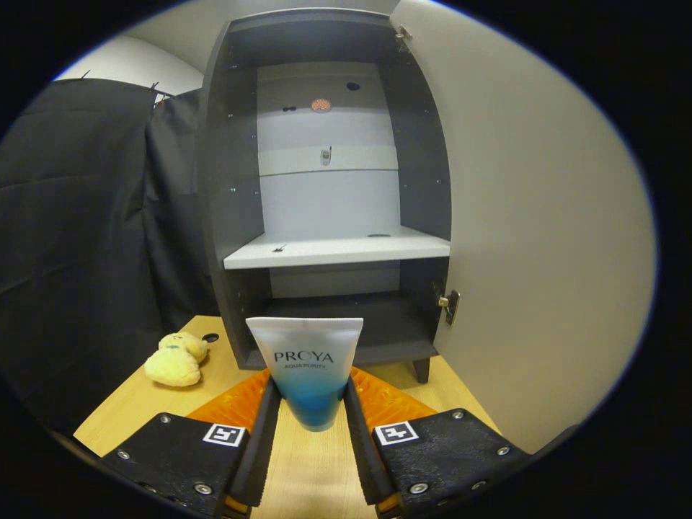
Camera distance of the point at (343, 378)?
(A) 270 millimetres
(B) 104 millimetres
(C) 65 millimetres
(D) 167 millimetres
B

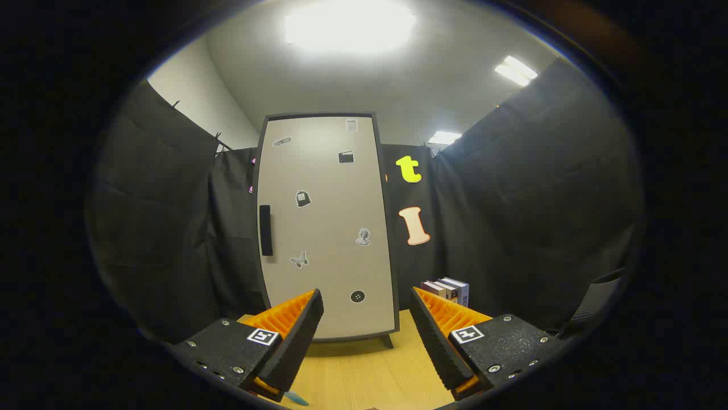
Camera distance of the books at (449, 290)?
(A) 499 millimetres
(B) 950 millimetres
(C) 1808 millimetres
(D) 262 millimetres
A

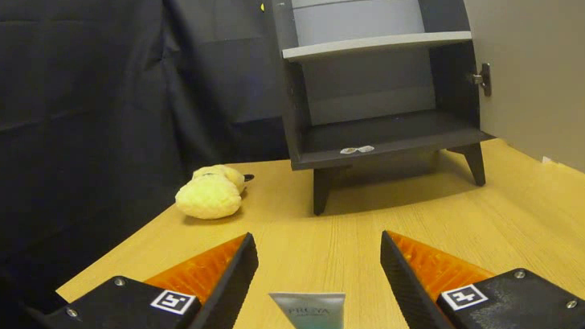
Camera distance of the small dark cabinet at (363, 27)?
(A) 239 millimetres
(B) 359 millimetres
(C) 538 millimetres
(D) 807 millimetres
C

